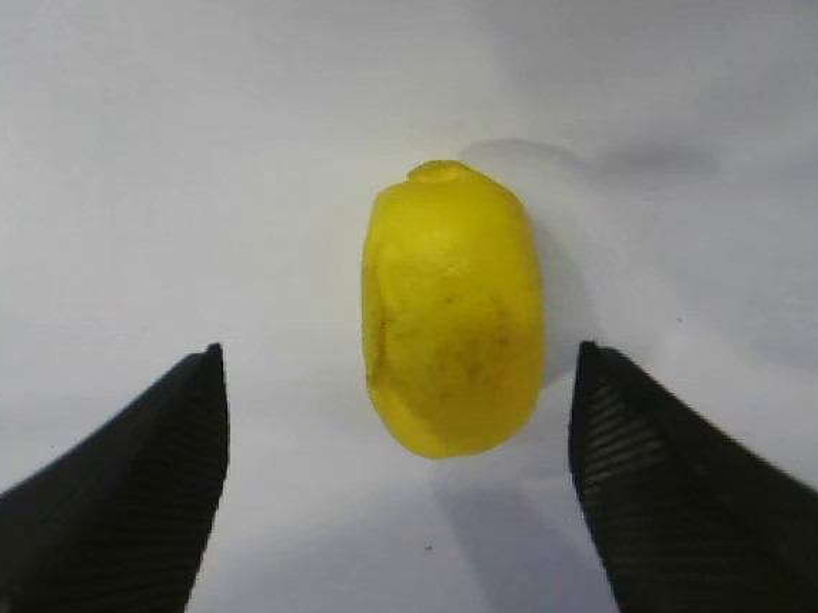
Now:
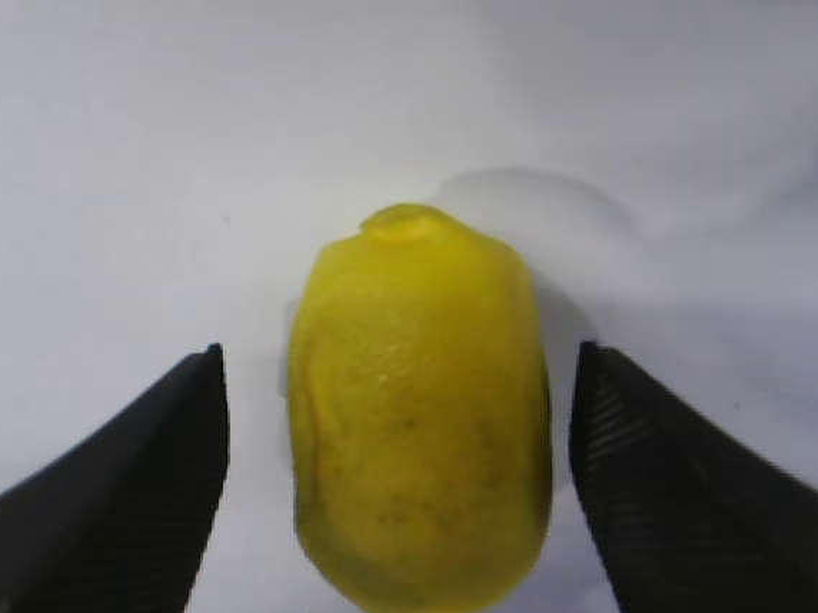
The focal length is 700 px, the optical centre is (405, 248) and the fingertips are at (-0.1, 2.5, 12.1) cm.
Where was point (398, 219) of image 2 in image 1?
[434, 169]
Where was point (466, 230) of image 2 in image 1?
[484, 177]
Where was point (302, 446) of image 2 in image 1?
[373, 318]
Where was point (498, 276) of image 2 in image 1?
[507, 204]
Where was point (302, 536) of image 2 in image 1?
[372, 390]
